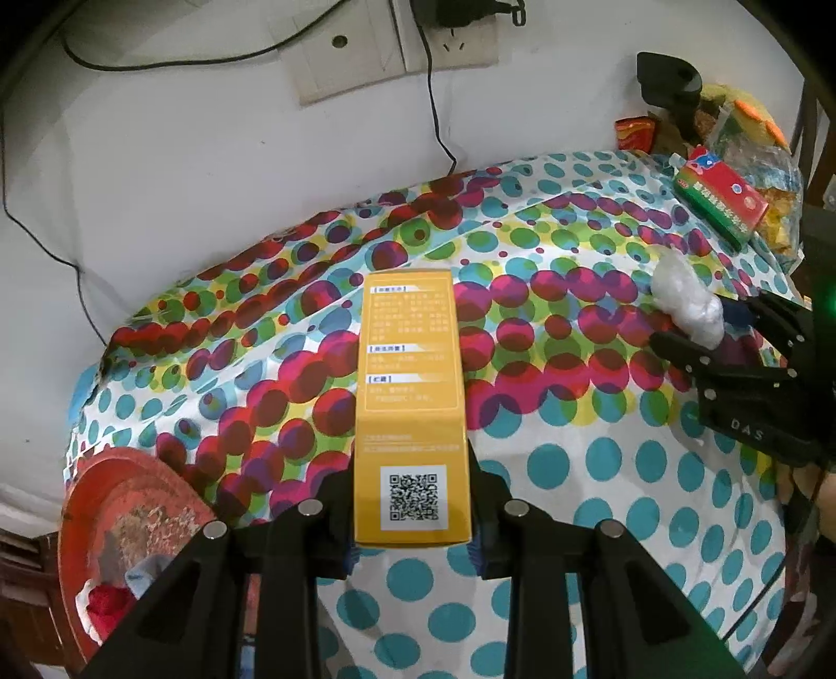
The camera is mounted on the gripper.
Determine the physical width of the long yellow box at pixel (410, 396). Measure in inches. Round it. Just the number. 1
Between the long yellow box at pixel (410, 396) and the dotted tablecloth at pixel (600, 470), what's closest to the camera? long yellow box
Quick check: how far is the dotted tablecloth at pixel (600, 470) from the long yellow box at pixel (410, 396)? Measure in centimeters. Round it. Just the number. 13
